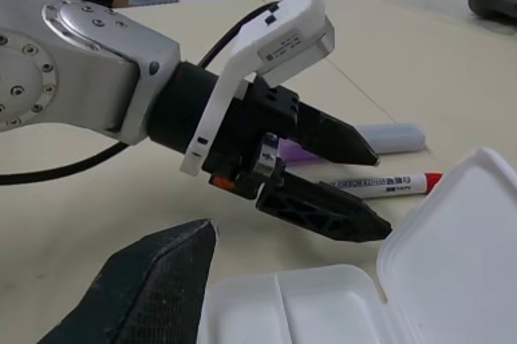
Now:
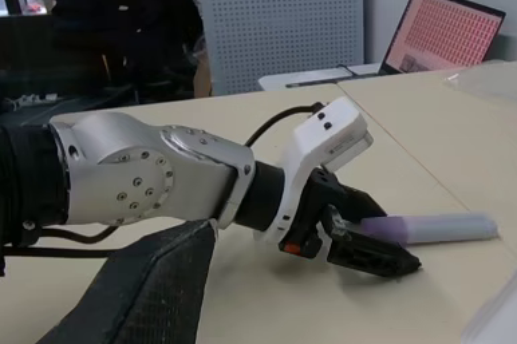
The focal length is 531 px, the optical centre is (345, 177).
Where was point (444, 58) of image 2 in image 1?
out of view
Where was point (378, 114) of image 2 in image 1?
hidden
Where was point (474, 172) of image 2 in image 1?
[404, 84]
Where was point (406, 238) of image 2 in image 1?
hidden
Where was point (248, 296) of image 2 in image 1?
[144, 218]
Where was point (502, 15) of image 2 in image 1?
out of view
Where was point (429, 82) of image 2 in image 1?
out of view
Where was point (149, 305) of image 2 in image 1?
on the gripper
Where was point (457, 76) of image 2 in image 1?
out of view
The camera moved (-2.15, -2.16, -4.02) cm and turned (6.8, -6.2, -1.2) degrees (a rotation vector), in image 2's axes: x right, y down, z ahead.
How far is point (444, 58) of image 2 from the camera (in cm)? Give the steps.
In image 1: out of view, so can't triangulate
Estimated depth ≈ 115.2 cm
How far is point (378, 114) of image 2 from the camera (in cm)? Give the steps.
In image 1: hidden, so can't triangulate
Estimated depth ≈ 71.2 cm
